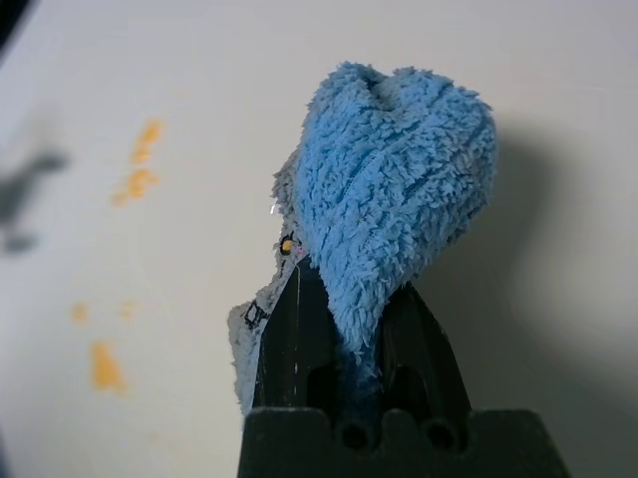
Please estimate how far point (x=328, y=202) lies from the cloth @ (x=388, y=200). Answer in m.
0.015 metres
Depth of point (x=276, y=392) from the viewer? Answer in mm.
73 millimetres
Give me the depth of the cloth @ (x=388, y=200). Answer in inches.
3.5 inches
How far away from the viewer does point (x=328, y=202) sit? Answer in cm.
9.7 centimetres
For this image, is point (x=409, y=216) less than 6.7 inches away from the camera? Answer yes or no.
Yes
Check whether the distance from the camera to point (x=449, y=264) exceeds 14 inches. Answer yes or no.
No
